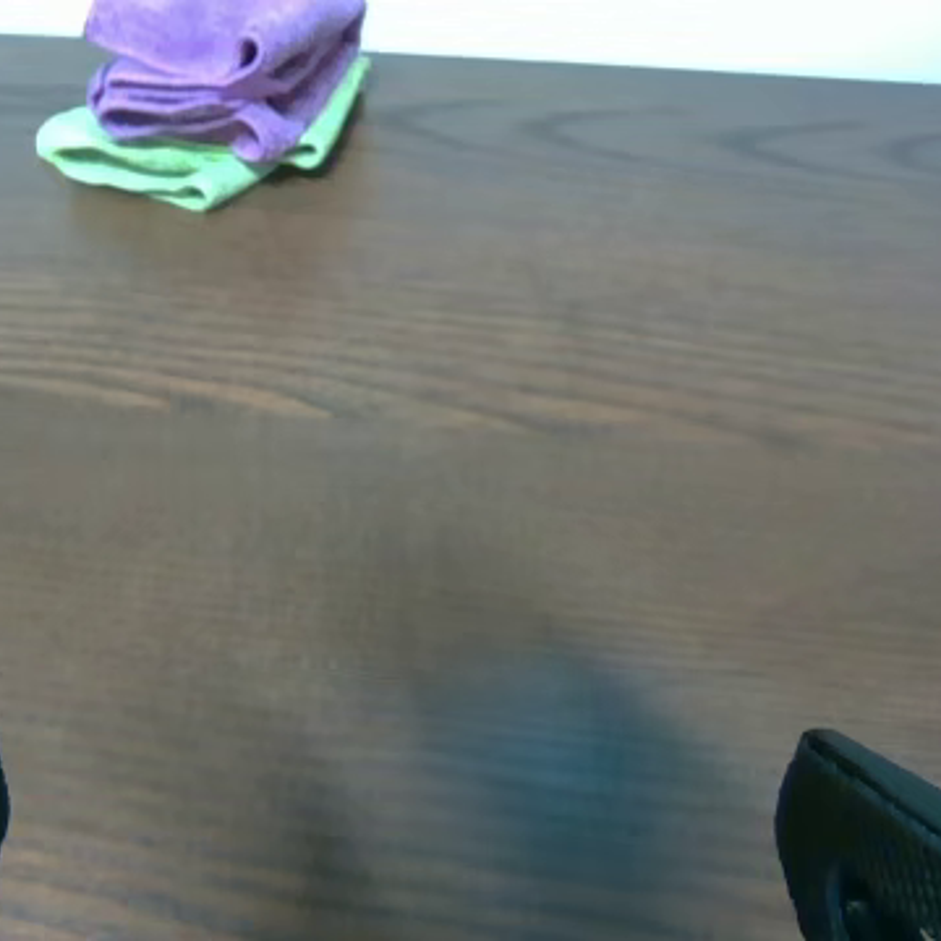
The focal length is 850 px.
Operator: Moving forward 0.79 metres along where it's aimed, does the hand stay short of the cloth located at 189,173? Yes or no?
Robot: no
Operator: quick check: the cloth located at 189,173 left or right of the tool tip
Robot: left
